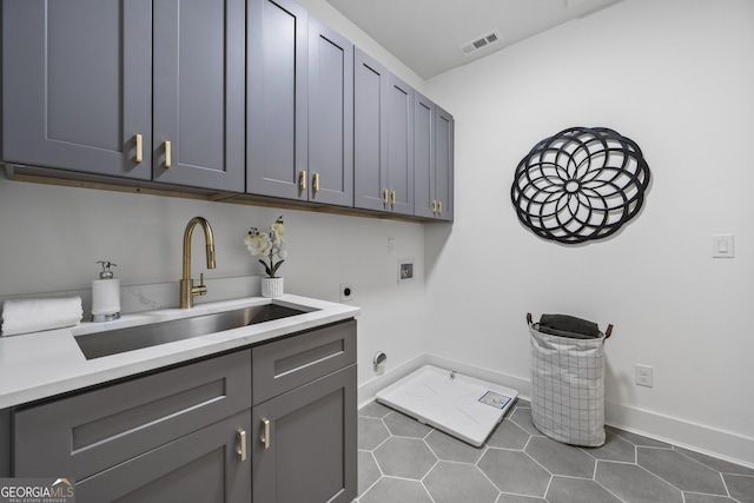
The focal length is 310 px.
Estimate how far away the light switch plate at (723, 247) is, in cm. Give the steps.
Edges: (723, 234), (723, 258)
True size ≈ 13.1 cm
Apparent size = 258 - 234 = 24 px
Depth = focal length * true size / apparent size = 310 * 13.1 / 24 = 169.2 cm
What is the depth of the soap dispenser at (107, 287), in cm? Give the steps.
Edges: (106, 260), (105, 321)
True size ≈ 21.2 cm
Apparent size = sqrt((106 - 105)^2 + (321 - 260)^2) = 61 px
Depth = focal length * true size / apparent size = 310 * 21.2 / 61 = 107.7 cm
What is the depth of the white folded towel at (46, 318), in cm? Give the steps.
Edges: (2, 318), (83, 311)
True size ≈ 25.0 cm
Apparent size = sqrt((83 - 2)^2 + (318 - 311)^2) = 81 px
Depth = focal length * true size / apparent size = 310 * 25.0 / 81 = 95.7 cm
